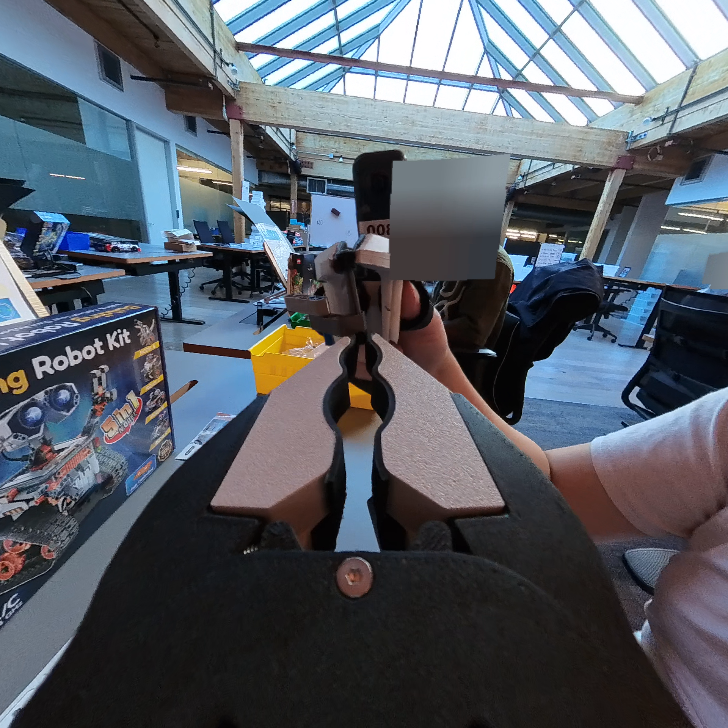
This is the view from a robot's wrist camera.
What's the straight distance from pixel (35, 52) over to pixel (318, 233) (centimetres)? Around 373.8 centimetres
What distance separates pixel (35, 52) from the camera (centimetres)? Around 350.5 centimetres
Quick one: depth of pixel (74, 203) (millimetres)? Around 4226 millimetres
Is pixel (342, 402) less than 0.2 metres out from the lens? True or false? True
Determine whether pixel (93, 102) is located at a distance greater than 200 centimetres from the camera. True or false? True
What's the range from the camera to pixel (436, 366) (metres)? Around 0.273 metres
